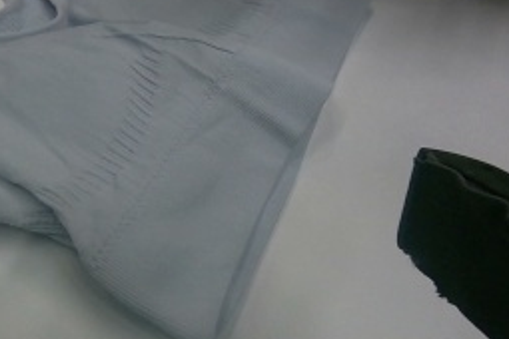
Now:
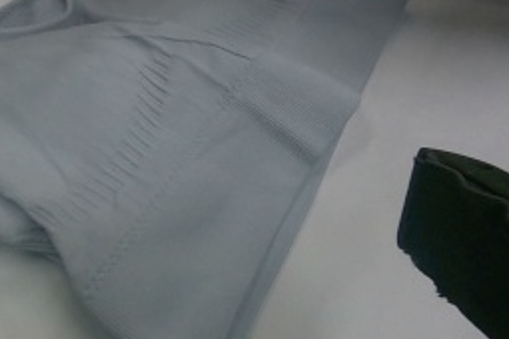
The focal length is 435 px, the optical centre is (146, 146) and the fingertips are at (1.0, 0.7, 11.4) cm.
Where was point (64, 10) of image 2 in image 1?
[55, 15]
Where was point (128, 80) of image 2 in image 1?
[121, 75]
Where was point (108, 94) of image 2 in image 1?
[104, 88]
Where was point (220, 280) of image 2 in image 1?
[215, 250]
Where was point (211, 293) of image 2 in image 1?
[208, 262]
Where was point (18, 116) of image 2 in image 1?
[20, 110]
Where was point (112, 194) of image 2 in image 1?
[112, 177]
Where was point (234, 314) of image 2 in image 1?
[229, 280]
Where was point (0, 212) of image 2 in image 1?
[9, 197]
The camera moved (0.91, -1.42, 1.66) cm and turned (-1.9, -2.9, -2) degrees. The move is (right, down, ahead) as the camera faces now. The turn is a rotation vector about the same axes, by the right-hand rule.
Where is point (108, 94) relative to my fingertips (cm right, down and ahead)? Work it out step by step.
Match in image 1: (104, 88)
Lens distortion: small
Without the rotation = (104, 88) rotated by (1.9, 2.9, 2) degrees = (128, 72)
Parallax in y = 72 - 94 = -22 px
Pixels from centre = 72 - 146 = -74 px
Depth = (focal length × move down - pixels from centre × move ahead) / parallax = (435 × (-1.42) - (-74) × 1.66) / (-22) = (-617.7 - (-122.84)) / (-22) = -494.86 / (-22) = 22.5 cm
Right of the camera = (x - centre x) × depth / focal length = (108 - 146) × 22.5 / 435 = -2.0 cm
Down from the camera = (y - centre y) × depth / focal length = (94 - 146) × 22.5 / 435 = -2.7 cm
Offset = (right, down, depth) - fingertips = (-2.0, -2.7, 22.5) - (1.0, 0.7, 11.4) = (-3.0, -3.4, 11.1) cm
Between the fingers? no
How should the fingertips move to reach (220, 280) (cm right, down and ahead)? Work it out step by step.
Match in image 1: (215, 250)
Lens distortion: small
Without the rotation = (215, 250) rotated by (1.9, 2.9, 2) degrees = (234, 238)
Parallax in y = 238 - 280 = -42 px
Pixels from centre = 238 - 146 = 92 px
Depth = (focal length × move down - pixels from centre × move ahead) / parallax = (435 × (-1.42) - 92 × 1.66) / (-42) = (-617.7 - 152.72) / (-42) = -770.42 / (-42) = 18.3 cm
Right of the camera = (x - centre x) × depth / focal length = (220 - 146) × 18.3 / 435 = 3.1 cm
Down from the camera = (y - centre y) × depth / focal length = (280 - 146) × 18.3 / 435 = 5.6 cm
Offset = (right, down, depth) - fingertips = (3.1, 5.6, 18.3) - (1.0, 0.7, 11.4) = (2.1, 4.9, 6.9) cm
Between the fingers? no
